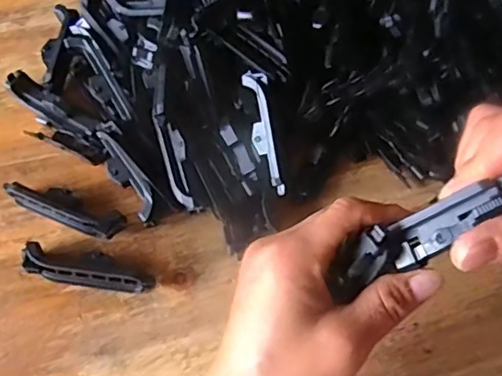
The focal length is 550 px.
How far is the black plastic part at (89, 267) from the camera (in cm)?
31.2
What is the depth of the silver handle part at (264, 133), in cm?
33.2
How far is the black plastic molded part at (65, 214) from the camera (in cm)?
32.9
